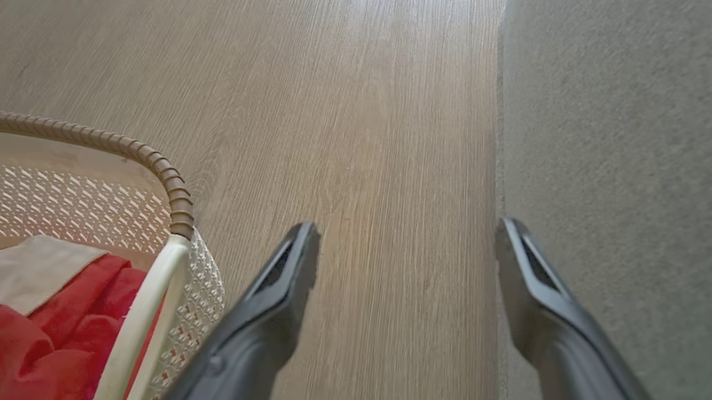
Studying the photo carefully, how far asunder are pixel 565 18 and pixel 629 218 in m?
0.124

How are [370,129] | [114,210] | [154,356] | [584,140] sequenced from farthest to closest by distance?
[370,129] → [114,210] → [154,356] → [584,140]

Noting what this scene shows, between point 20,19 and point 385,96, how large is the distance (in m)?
0.474

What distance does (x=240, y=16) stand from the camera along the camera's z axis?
0.540 metres

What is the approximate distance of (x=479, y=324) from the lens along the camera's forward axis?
1.203ft

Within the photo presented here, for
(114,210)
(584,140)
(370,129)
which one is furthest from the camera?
(370,129)

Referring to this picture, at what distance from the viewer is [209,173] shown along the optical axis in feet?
1.452

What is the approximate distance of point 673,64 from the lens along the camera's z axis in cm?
12.5

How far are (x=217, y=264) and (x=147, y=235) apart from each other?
0.090 meters

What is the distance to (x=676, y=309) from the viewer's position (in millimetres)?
113

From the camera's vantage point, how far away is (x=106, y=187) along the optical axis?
0.977 ft

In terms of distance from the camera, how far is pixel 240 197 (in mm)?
430

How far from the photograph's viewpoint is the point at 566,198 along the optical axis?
184 millimetres

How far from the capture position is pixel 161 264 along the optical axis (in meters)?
0.231

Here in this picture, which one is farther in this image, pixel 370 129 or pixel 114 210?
pixel 370 129

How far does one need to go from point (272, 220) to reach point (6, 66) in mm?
387

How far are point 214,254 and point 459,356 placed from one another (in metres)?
0.225

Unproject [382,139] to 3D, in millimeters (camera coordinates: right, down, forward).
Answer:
(27, -62, 450)

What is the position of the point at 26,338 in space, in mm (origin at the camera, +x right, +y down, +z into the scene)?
(-196, 82, 286)

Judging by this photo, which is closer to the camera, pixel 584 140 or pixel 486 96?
pixel 584 140

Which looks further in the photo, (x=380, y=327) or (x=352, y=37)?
(x=352, y=37)

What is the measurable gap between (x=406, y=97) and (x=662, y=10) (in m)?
0.347

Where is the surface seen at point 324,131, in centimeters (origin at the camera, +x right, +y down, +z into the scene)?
(-3.2, -7.1, 45.8)
